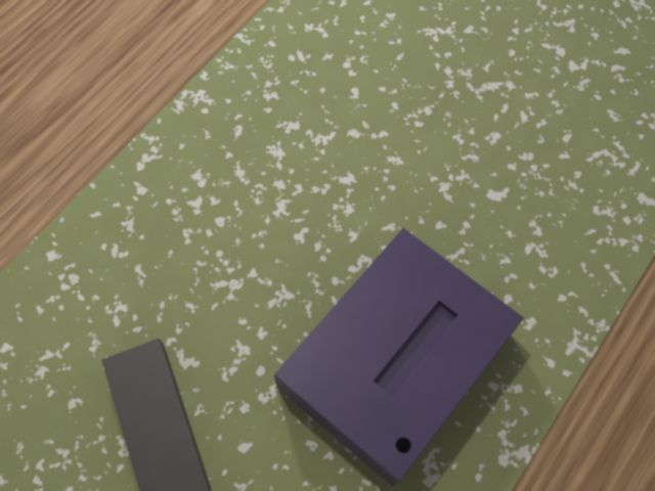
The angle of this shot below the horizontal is 67 deg.
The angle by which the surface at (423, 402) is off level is 0 deg.
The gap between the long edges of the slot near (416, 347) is 0.013 m.
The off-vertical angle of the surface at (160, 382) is 90 deg.
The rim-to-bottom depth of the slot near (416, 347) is 0.005 m.
